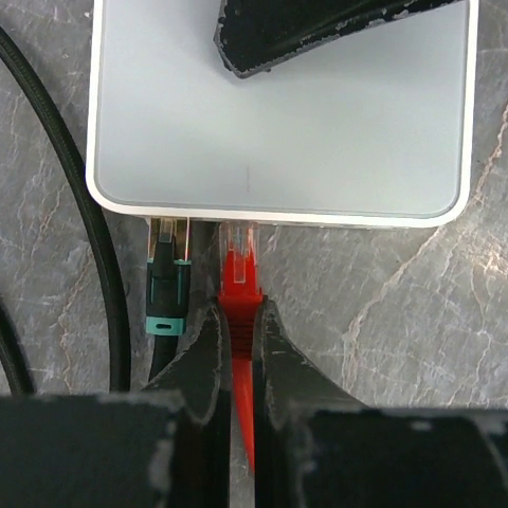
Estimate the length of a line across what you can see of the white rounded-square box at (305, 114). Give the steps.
Physical size ~ 10.2 cm
Opposite edges: (89, 114), (473, 114)
Size in the image = 473 - 89 = 384 px
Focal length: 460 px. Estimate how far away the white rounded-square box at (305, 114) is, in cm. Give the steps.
Distance = focal length * physical size / size in the image = 460 * 10.2 / 384 = 12.2 cm
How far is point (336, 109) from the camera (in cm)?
12.1
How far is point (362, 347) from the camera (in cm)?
15.3
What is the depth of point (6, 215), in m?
0.154
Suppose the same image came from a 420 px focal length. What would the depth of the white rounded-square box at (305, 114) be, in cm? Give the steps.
Distance = focal length * physical size / size in the image = 420 * 10.2 / 384 = 11.2 cm
